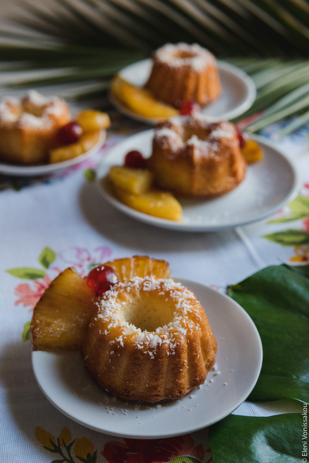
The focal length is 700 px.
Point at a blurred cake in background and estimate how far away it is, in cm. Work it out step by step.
Pixel: (197, 156)
Opposite edges: (152, 148), (246, 166)
Size in pixels = √((246 − 152)² + (166 − 148)²) = 96 px
True size ≈ 8.9 cm
Depth = focal length × true size / size in pixels = 700 × 8.9 / 96 = 64.9 cm
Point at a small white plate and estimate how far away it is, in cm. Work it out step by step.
Pixel: (169, 413)
Opposite edges: (58, 408), (262, 354)
Size in pixels = √((262 − 58)² + (408 − 354)²) = 211 px
True size ≈ 13.1 cm
Depth = focal length × true size / size in pixels = 700 × 13.1 / 211 = 43.5 cm
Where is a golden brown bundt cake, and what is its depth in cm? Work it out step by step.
Pixel: (150, 340)
Opposite edges: (84, 341), (215, 340)
Size in pixels = √((215 − 84)² + (341 − 340)²) = 131 px
True size ≈ 8.3 cm
Depth = focal length × true size / size in pixels = 700 × 8.3 / 131 = 44.4 cm
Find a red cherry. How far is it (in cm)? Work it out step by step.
Pixel: (101, 279)
Opposite edges: (89, 286), (114, 271)
Size in pixels = √((114 − 89)² + (286 − 271)²) = 29 px
True size ≈ 2.0 cm
Depth = focal length × true size / size in pixels = 700 × 2.0 / 29 = 48.3 cm
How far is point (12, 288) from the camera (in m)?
0.547
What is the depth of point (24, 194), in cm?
67.6
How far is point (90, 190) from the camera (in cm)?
68.8
